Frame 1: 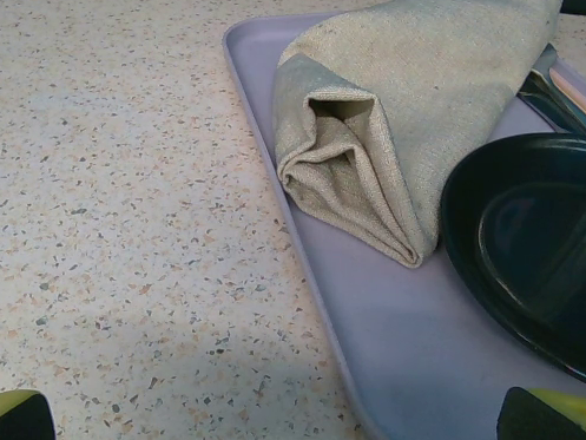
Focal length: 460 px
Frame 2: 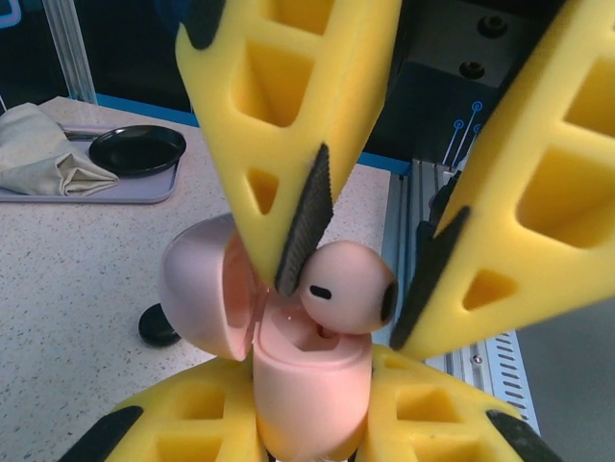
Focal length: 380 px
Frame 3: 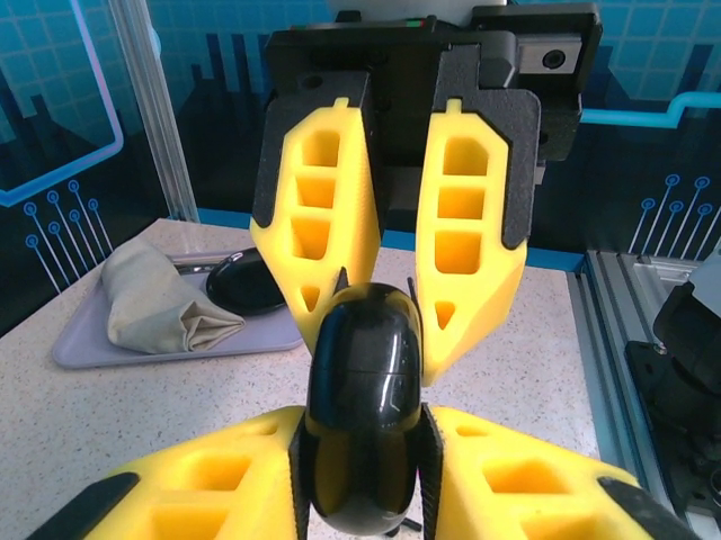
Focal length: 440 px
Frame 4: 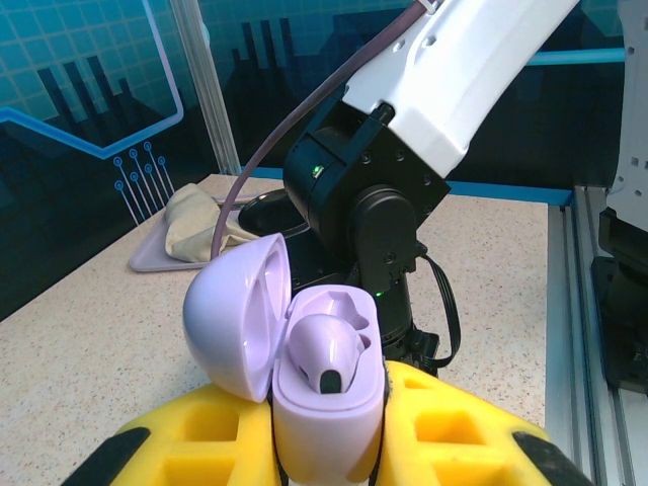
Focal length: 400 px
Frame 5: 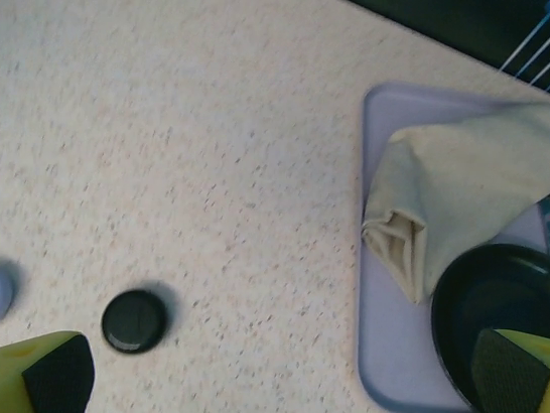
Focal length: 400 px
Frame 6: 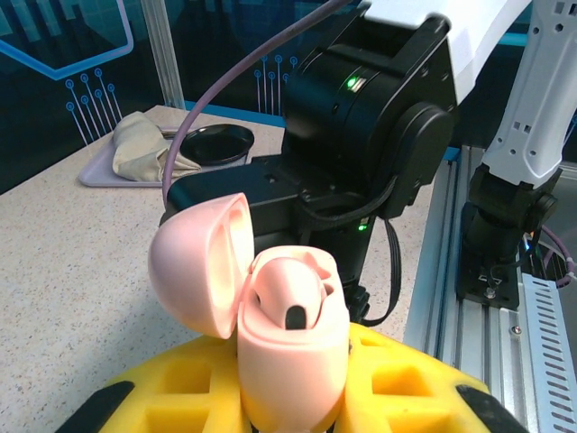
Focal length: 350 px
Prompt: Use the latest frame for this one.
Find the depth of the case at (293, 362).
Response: 5 centimeters.

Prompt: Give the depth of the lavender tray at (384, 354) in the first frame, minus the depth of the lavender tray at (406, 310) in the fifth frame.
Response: -15 centimeters.

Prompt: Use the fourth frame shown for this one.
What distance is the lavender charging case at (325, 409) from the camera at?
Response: 6 centimeters.

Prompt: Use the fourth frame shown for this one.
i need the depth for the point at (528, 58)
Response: 19 centimeters.

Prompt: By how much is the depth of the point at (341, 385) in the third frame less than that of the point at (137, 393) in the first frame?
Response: 9 centimeters.

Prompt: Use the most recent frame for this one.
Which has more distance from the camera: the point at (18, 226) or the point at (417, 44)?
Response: The point at (18, 226).

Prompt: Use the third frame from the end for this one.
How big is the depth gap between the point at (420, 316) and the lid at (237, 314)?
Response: 41 centimeters.

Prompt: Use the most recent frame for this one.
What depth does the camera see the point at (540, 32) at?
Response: 30 centimeters.

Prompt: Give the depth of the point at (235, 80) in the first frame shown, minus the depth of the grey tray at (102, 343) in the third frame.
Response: -24 centimeters.

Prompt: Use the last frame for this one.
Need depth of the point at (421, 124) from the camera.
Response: 15 centimeters.

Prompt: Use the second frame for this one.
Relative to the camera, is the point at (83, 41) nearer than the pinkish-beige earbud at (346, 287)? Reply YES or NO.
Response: NO.

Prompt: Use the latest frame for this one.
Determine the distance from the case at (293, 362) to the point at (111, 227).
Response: 57 centimeters.

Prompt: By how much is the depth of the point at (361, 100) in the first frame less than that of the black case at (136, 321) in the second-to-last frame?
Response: 10 centimeters.

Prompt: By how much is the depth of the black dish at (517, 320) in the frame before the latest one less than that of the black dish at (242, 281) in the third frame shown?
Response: 29 centimeters.

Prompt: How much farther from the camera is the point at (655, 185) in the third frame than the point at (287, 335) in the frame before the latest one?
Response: 30 centimeters.

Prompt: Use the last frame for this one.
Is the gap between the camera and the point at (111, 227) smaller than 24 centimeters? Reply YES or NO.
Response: NO.

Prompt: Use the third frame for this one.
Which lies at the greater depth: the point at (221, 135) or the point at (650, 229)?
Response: The point at (221, 135).

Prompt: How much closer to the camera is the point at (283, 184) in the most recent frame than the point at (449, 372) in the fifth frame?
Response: 12 centimeters.

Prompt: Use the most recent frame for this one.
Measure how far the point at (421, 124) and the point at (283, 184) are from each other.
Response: 7 centimeters.

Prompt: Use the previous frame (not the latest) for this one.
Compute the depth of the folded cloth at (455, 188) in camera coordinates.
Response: 35 centimeters.

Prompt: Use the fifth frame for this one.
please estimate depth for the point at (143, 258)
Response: 33 centimeters.

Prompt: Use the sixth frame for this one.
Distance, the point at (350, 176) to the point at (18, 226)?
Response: 59 centimeters.

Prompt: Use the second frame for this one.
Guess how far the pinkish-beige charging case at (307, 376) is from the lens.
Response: 5 centimeters.

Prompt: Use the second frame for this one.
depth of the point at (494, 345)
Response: 42 centimeters.

